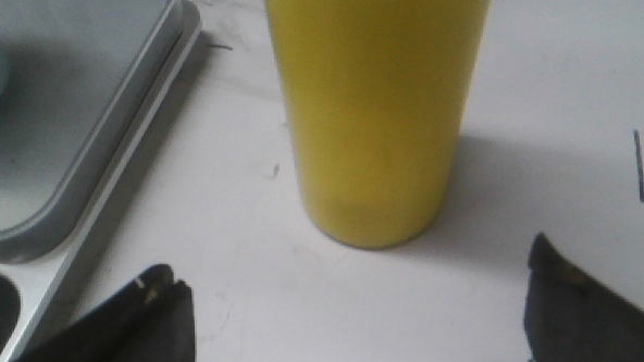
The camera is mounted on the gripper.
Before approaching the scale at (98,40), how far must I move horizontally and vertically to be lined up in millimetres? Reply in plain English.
To face the scale head-on, the hand should translate 112 mm left and 34 mm up.
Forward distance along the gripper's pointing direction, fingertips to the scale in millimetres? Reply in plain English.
Projected onto the approach axis, the distance from the fingertips to the scale comes to 141 mm.
